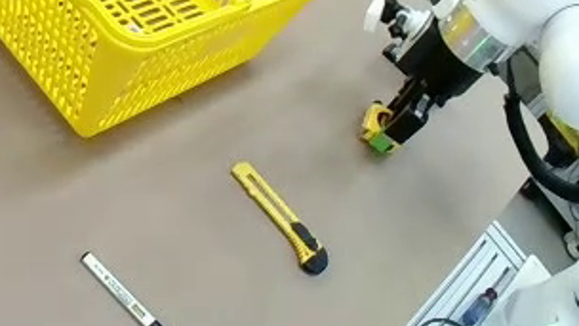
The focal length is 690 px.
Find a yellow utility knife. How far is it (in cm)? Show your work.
Position in the image: (311, 254)
Edge pixels: (238, 165), (321, 269)
Size in the image = sqrt((321 - 238)**2 + (269 - 165)**2) = 133 px
Real size ~ 14.2 cm
Depth = focal length * real size / size in the image = 690 * 14.2 / 133 = 73.7 cm
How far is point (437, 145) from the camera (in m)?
0.908
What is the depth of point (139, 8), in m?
0.798
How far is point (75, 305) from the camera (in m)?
0.598
